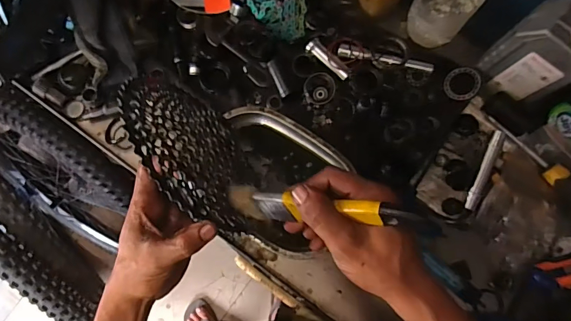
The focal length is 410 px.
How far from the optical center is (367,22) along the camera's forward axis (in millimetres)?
592

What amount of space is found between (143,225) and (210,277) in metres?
1.05

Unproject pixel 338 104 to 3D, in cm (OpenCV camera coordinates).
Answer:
(7.1, -7.6, 56.9)

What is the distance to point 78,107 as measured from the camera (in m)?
0.57

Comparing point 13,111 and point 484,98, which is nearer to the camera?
point 484,98

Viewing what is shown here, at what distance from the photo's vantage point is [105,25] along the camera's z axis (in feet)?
1.79

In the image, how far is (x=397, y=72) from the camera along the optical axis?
1.880ft

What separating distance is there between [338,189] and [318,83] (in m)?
0.26

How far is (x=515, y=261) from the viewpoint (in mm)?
528

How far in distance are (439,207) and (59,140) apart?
2.281ft

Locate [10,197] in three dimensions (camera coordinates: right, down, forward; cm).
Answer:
(-53.2, 7.1, 74.3)

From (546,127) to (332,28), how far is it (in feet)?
0.96

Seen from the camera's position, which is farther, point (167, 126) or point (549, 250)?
point (549, 250)

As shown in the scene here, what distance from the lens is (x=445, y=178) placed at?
1.807 feet

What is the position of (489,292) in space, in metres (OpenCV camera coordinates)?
(0.254, 0.166, 0.531)

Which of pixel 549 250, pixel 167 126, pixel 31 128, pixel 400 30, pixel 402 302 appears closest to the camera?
pixel 402 302

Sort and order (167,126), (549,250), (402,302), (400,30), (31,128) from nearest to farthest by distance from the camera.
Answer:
(402,302) → (167,126) → (549,250) → (400,30) → (31,128)

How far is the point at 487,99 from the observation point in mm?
577

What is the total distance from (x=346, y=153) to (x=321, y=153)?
0.04 m

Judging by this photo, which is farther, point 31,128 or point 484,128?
point 31,128

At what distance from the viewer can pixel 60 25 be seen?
55.5 cm

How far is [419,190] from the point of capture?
556 millimetres

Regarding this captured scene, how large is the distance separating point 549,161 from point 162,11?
558 mm
